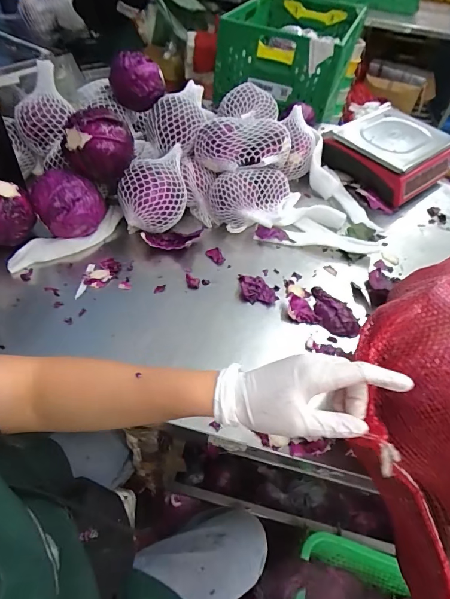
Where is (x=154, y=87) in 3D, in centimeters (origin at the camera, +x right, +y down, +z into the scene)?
(-16.3, -48.9, 83.5)

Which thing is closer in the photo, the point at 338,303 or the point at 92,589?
the point at 92,589

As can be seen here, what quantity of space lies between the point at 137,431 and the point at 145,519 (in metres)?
0.640

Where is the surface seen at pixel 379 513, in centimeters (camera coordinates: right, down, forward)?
(49.1, 68.2, 115.6)

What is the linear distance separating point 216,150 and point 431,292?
0.607 metres

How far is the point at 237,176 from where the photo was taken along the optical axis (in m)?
0.793

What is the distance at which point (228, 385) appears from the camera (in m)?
0.324

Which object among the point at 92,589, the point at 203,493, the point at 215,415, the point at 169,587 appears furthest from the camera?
the point at 203,493

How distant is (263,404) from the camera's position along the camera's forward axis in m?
0.307

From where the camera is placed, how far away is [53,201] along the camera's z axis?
648 mm

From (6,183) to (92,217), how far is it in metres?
0.158

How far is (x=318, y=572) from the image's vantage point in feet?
2.794

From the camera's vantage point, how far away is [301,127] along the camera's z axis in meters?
1.063

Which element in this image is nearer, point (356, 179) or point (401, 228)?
point (401, 228)

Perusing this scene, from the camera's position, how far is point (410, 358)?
322mm

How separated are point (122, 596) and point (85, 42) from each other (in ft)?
5.541

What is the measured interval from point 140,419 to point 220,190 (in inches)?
22.72

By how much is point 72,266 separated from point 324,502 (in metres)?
1.038

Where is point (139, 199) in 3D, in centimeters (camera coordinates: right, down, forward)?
(-17.2, -19.9, 72.4)

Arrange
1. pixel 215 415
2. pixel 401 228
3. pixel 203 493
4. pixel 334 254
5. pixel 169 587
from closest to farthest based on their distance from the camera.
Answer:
pixel 215 415, pixel 169 587, pixel 334 254, pixel 401 228, pixel 203 493

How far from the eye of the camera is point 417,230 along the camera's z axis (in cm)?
91.1

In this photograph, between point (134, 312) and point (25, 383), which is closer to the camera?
point (25, 383)

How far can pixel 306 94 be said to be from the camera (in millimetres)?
1463
